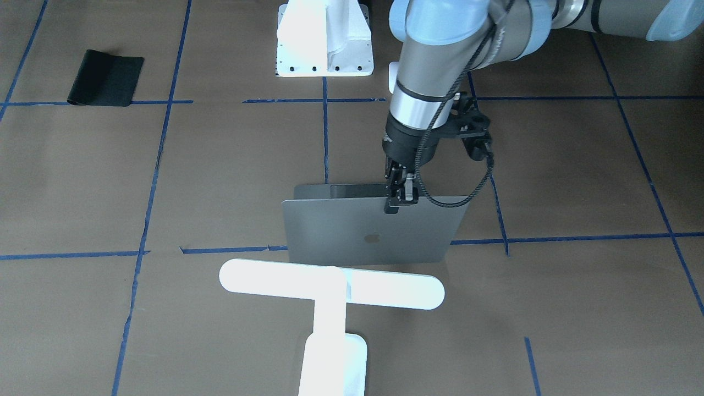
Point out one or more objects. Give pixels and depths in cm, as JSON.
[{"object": "white desk lamp", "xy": [334, 364], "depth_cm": 41.6}]
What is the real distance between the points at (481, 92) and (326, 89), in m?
0.419
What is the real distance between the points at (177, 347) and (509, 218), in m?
0.760
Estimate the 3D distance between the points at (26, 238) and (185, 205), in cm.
33.0
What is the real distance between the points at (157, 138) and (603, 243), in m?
1.081
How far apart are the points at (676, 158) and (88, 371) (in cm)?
141.9
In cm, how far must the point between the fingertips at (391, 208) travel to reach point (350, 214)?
6.9
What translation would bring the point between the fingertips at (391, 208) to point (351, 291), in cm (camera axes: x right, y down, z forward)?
-6.5, 9.9, -16.0
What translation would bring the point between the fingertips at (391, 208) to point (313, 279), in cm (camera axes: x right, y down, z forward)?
-11.3, 8.4, -15.7
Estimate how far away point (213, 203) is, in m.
0.867
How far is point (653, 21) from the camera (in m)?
0.606
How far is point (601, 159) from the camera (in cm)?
96.4
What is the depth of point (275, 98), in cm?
99.8
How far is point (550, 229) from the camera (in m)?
0.878
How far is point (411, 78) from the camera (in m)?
0.422
